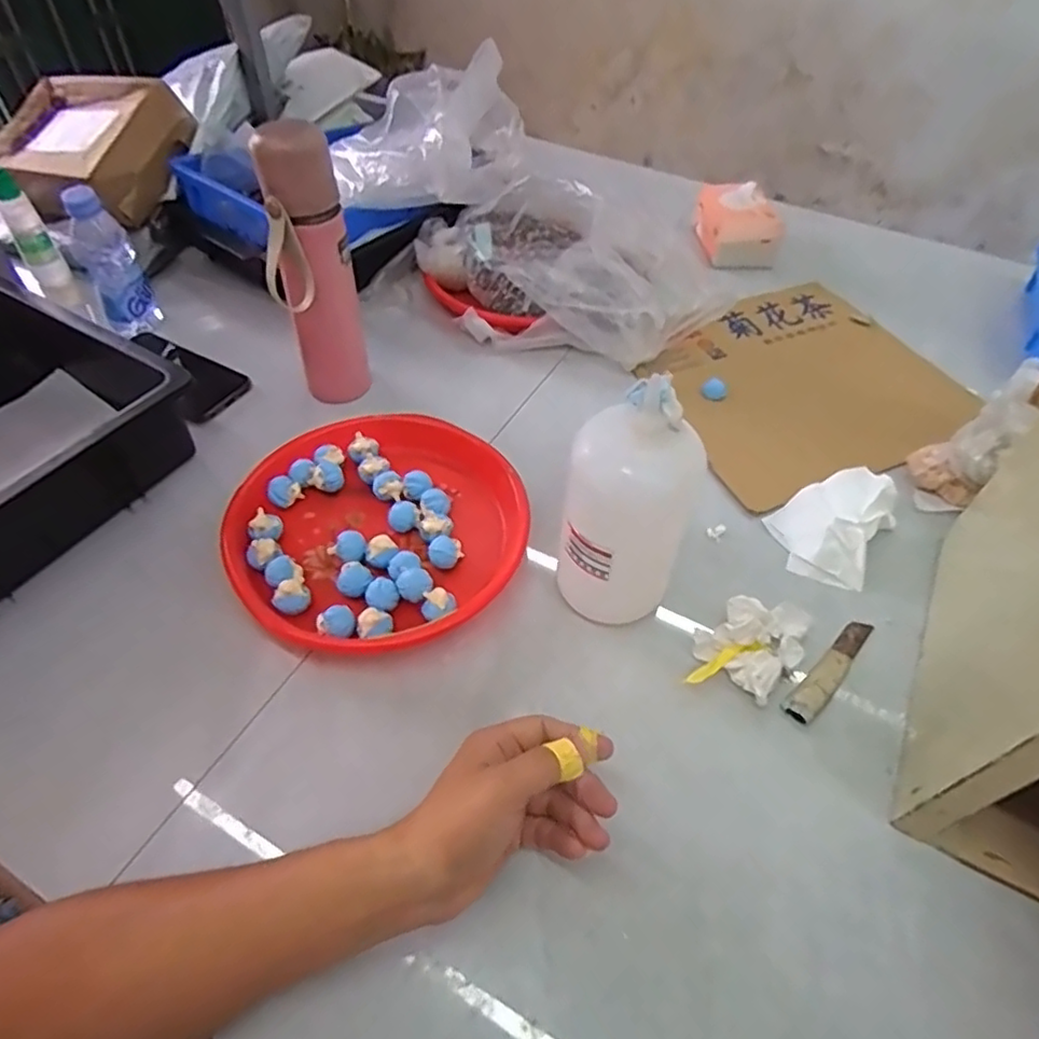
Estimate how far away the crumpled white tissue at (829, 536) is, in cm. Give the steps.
Endpoints: (762, 521), (895, 521)
Physical span ≈ 12.2 cm
Span in pixels = 895 - 762 = 133 px
Focal length ≈ 660 px
Distance from the camera = focal length · physical span / span in pixels = 660 · 12.2 / 133 = 60.5 cm
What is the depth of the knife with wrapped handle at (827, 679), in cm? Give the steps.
Endpoints: (871, 625), (793, 718)
Physical span ≈ 9.7 cm
Span in pixels = √((871 - 793)² + (718 - 625)²) = 121 px
Distance from the camera = focal length · physical span / span in pixels = 660 · 9.7 / 121 = 52.9 cm
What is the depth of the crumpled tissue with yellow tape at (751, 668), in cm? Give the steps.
Endpoints: (794, 605), (736, 686)
Physical span ≈ 7.8 cm
Span in pixels = √((794 - 736)² + (686 - 605)²) = 100 px
Distance from the camera = focal length · physical span / span in pixels = 660 · 7.8 / 100 = 51.5 cm
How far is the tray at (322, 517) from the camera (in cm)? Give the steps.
Endpoints: (219, 531), (530, 531)
Physical span ≈ 27.5 cm
Span in pixels = 530 - 219 = 311 px
Distance from the camera = focal length · physical span / span in pixels = 660 · 27.5 / 311 = 58.4 cm
